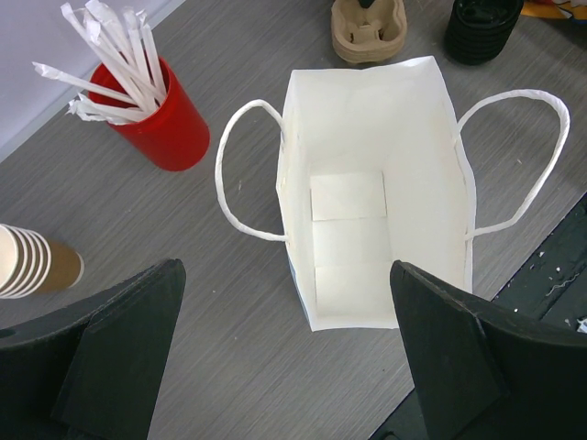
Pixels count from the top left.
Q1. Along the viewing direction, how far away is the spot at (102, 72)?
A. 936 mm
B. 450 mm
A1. B.

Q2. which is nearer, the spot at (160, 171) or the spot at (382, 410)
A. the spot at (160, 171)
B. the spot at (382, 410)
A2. B.

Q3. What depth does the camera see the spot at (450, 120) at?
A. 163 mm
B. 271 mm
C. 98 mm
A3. B.

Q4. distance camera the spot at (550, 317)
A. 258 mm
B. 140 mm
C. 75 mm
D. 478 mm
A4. D.

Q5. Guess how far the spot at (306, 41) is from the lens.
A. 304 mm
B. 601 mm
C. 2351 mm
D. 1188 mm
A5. B.

